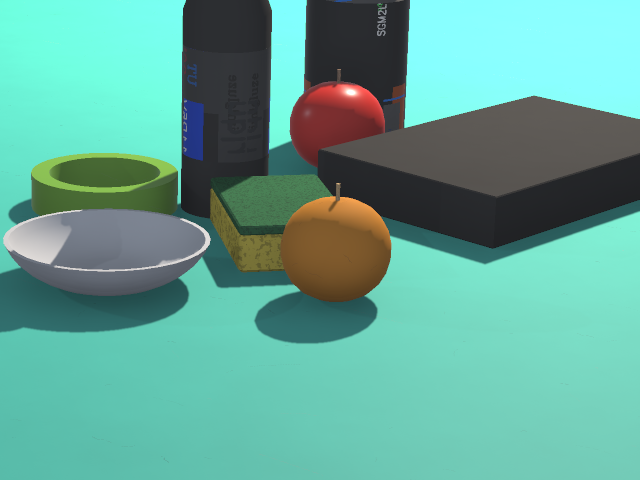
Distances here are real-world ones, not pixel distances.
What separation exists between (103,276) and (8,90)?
1.859 ft

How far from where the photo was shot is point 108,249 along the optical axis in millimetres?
1237

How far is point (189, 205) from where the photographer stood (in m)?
1.337

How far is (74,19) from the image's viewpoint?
196.0cm

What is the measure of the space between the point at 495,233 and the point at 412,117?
0.351 m

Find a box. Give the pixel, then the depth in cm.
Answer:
(493, 170), 133.5 cm

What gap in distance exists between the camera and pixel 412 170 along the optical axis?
4.359ft

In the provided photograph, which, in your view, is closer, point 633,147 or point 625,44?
point 633,147

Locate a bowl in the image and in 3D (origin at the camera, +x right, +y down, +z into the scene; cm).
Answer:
(106, 249), at (-13.5, 0.6, 123.7)

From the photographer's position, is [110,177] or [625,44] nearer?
[110,177]

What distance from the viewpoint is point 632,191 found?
1395 mm

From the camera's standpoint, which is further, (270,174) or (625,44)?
(625,44)

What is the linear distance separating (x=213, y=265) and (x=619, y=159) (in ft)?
1.044

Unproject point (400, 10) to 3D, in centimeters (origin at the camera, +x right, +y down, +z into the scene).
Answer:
(6.1, -17.4, 148.3)

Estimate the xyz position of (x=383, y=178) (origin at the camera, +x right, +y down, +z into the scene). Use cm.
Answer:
(4.3, -4.2, 133.8)

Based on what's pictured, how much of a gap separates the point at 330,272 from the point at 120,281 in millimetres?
122

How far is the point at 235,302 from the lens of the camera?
3.838ft

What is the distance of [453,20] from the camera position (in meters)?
2.016

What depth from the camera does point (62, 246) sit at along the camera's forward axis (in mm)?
1228
